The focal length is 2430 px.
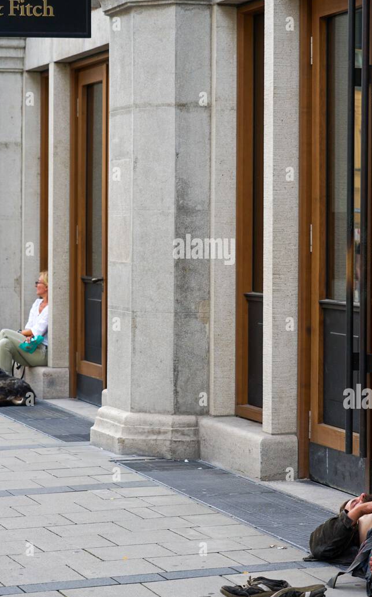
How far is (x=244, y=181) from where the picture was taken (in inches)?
775

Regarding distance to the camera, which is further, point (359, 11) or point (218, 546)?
point (359, 11)

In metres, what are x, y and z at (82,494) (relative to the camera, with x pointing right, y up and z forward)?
(-0.72, -1.37, 16.97)

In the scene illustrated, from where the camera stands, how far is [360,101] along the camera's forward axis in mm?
16574

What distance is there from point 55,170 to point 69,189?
0.29 m

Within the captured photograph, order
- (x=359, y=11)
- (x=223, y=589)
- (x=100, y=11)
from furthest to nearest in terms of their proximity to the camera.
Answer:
(x=100, y=11), (x=359, y=11), (x=223, y=589)

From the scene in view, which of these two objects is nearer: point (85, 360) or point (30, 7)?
point (30, 7)

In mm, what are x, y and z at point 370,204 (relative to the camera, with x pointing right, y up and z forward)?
(1222, 621, 16080)

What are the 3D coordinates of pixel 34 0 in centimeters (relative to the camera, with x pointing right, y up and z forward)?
(-120, 236, 1927)

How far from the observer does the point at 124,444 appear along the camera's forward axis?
20.0 metres

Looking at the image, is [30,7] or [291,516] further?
[30,7]

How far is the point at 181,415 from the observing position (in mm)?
19854

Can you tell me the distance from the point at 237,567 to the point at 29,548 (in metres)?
1.42

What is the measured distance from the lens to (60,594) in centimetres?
1207

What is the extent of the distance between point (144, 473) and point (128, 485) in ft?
2.84

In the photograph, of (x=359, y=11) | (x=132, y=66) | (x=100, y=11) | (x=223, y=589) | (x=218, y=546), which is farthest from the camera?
(x=100, y=11)

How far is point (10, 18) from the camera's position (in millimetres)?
19148

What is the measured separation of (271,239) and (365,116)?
128 inches

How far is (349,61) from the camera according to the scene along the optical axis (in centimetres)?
1702

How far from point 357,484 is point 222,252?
11.8 ft

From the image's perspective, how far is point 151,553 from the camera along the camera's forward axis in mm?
13695

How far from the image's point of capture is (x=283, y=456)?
58.8ft

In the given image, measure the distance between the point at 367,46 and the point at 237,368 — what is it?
5549mm
